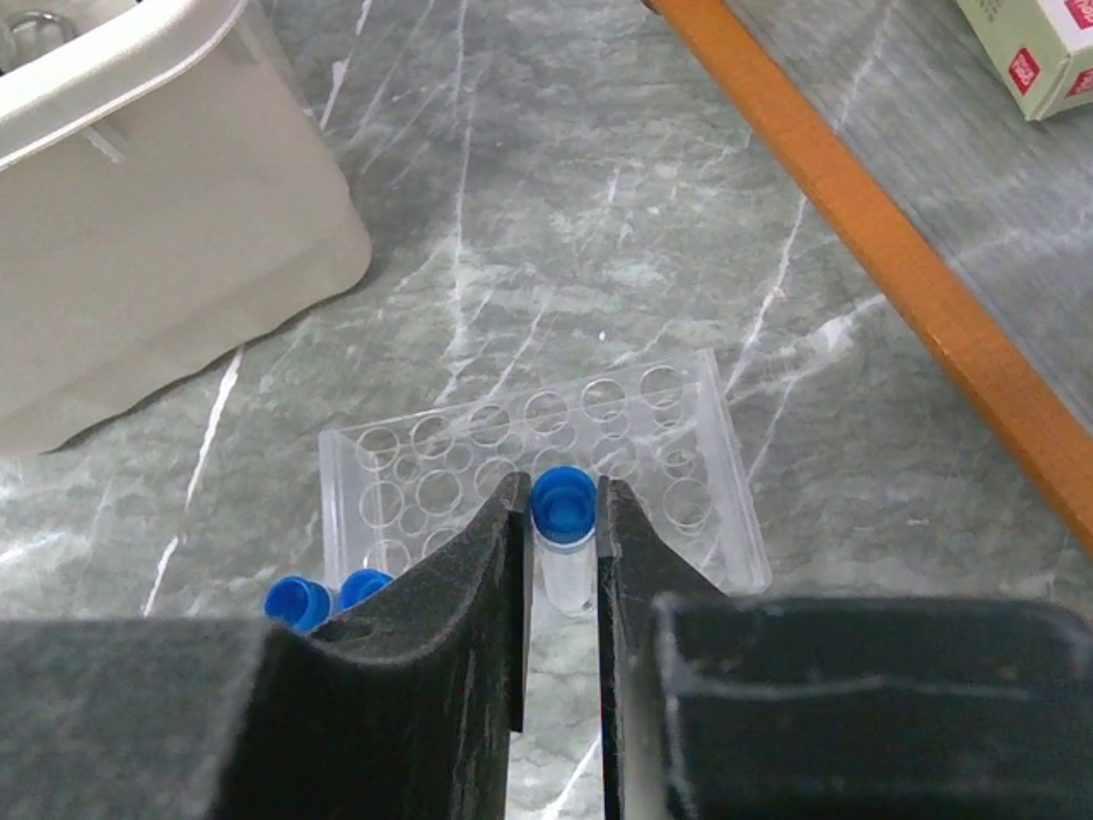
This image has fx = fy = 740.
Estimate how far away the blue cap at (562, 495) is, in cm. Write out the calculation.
Actual span ≈ 1.5 cm
Endpoints: (562, 467), (562, 544)
Span in pixels = 544 − 467 = 77 px
Distance = focal length × actual span ÷ span in pixels = 740 × 1.5 ÷ 77 = 14.4 cm
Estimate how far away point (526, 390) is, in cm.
27.7
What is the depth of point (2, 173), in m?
0.171
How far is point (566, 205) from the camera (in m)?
0.302
